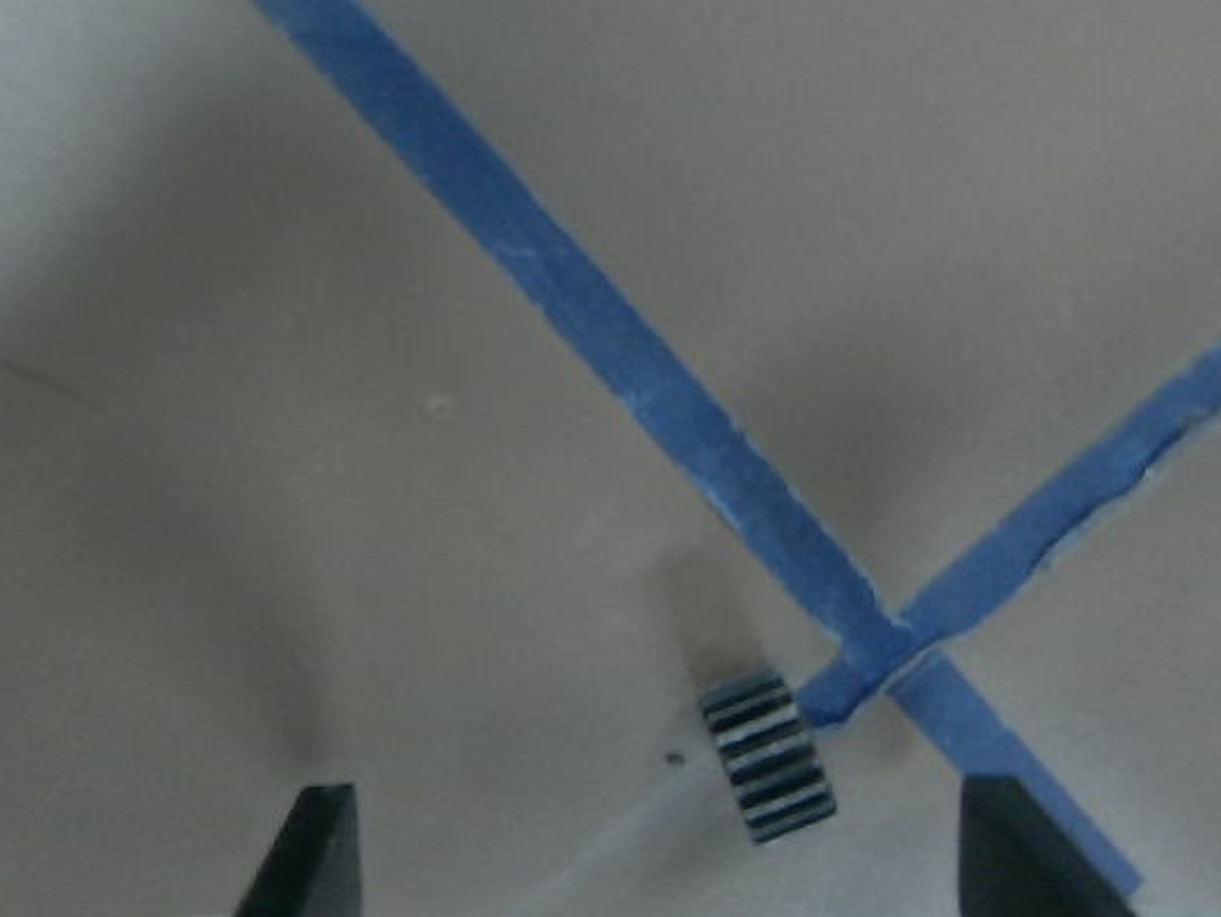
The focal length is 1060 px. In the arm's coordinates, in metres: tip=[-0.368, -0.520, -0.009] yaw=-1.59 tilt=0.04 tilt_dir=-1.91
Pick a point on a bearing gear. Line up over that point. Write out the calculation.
Bearing gear: pixel (767, 760)
Spot straight below the gripper: (653, 809)
Offset right in the picture ≈ 0.015 m
Offset up in the picture ≈ 0.010 m
Picture right, in the arm's axes = (cos(yaw), sin(yaw)) = (cos(-1.59), sin(-1.59)) = (-0.019, -1.000)
Picture up, in the arm's axes = (-sin(yaw), cos(yaw)) = (1.000, -0.019)
Move = offset right · picture right + offset up · picture up = 0.015 · (-0.019, -1.000) + 0.010 · (1.000, -0.019) = (0.010, -0.015) m
Target = tip + move = (-0.368, -0.520) + (0.010, -0.015) = (-0.358, -0.535) m
Distance to move = √(0.010² + (-0.015)²) = 0.018 m
Lined up to begin with (within 0.02 m)? 0.018 < 0.02, so yes
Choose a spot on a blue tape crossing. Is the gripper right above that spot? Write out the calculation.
Blue tape crossing: pixel (888, 650)
Spot straight below the gripper: (653, 809)
Offset right in the picture ≈ 0.034 m
Offset up in the picture ≈ 0.025 m
Picture right, in the arm's axes = (cos(yaw), sin(yaw)) = (cos(-1.59), sin(-1.59)) = (-0.019, -1.000)
Picture up, in the arm's axes = (-sin(yaw), cos(yaw)) = (1.000, -0.019)
Move = offset right · picture right + offset up · picture up = 0.034 · (-0.019, -1.000) + 0.025 · (1.000, -0.019) = (0.024, -0.034) m
Target = tip + move = (-0.368, -0.520) + (0.024, -0.034) = (-0.344, -0.554) m
Distance to move = √(0.024² + (-0.034)²) = 0.042 m
Lined up (within 0.02 m)? 0.042 ≥ 0.02, so no
